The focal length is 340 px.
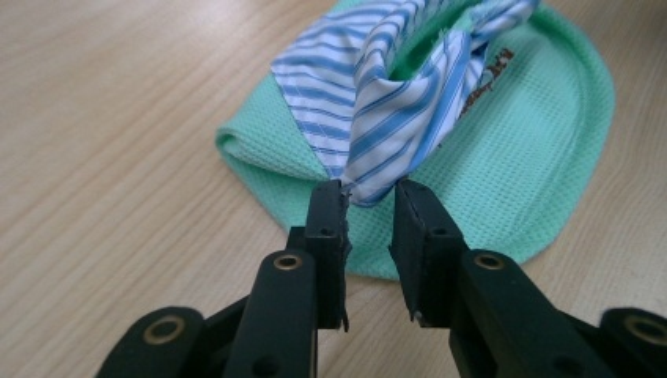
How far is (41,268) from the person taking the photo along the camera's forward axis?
140 mm

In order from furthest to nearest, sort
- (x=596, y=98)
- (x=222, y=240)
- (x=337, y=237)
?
(x=596, y=98) > (x=222, y=240) > (x=337, y=237)

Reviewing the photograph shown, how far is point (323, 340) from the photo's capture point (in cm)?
12.6

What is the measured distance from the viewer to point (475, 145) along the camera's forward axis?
16.2cm

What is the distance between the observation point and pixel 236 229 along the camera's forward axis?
0.478 ft

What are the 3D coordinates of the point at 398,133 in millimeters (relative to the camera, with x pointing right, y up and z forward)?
(18, 15, 93)

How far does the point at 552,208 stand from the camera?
0.475 ft

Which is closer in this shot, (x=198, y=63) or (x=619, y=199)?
(x=619, y=199)

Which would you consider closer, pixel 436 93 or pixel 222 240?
pixel 436 93

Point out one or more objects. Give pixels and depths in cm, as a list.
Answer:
- green cloth [510, 158]: 15.7 cm
- striped cloth [386, 118]: 9.4 cm

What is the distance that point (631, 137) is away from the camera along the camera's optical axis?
0.163m

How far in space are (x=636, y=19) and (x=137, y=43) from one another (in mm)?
289

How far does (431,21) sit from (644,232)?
0.413 feet

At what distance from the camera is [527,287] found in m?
0.061

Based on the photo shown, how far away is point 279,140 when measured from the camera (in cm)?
14.6

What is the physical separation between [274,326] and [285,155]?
0.312ft

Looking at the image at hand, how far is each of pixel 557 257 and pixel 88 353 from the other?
186mm

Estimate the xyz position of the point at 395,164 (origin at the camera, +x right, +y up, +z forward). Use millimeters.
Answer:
(17, 7, 96)
